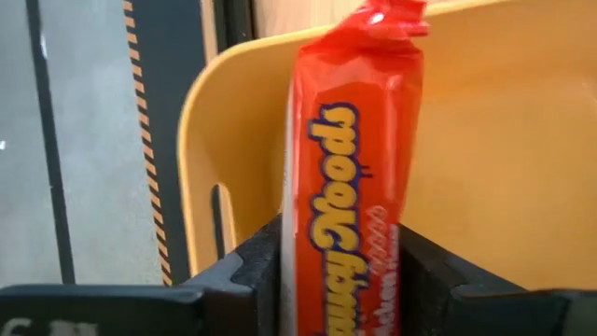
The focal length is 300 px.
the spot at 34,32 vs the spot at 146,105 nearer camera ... The spot at 146,105.
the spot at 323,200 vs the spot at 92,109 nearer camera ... The spot at 323,200.
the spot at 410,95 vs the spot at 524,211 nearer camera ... The spot at 410,95.
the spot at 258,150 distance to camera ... 16 cm.
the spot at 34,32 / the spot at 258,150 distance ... 175 cm.
